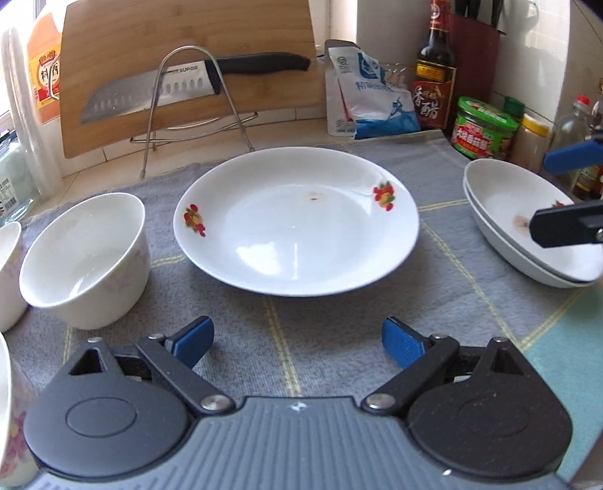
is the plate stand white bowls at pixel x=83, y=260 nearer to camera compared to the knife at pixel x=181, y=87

Yes

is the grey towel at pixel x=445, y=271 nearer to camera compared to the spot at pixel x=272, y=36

Yes

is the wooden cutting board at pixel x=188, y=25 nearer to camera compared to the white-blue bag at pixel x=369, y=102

Yes

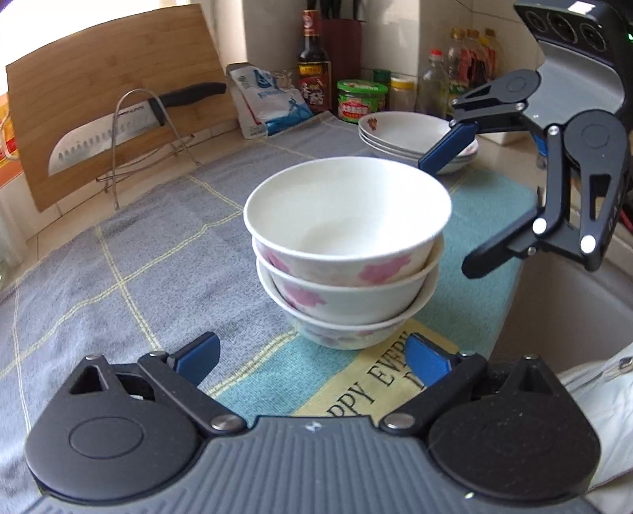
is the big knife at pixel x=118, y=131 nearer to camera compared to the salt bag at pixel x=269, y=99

Yes

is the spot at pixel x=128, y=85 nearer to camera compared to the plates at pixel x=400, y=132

Yes

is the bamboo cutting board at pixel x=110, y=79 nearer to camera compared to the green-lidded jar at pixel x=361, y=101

Yes

